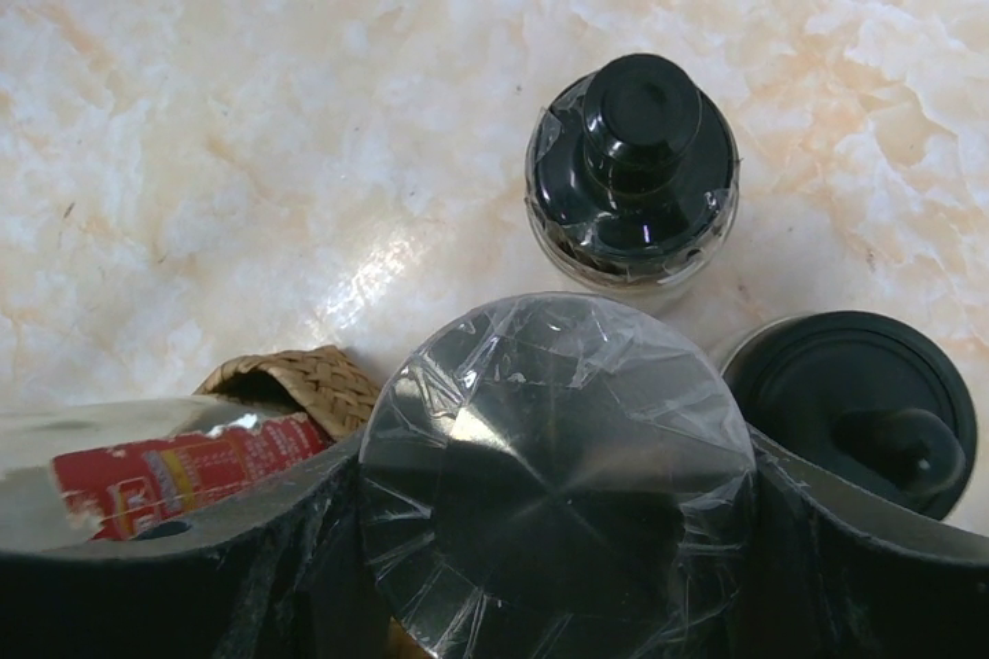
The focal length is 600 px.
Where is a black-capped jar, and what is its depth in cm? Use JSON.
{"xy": [633, 165], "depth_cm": 12.7}
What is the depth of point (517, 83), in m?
0.275
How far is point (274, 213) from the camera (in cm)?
28.1
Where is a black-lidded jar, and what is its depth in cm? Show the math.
Pixel: (852, 405)
Opposite edges: (748, 338), (975, 452)
Apparent size = √((975 − 748)² + (452 − 338)²) = 254 px
Real size ≈ 6.0 cm
Distance = focal length × real size / apparent size = 600 × 6.0 / 254 = 14.2 cm
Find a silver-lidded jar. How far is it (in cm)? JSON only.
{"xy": [558, 460], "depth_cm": 9.7}
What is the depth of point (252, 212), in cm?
28.2
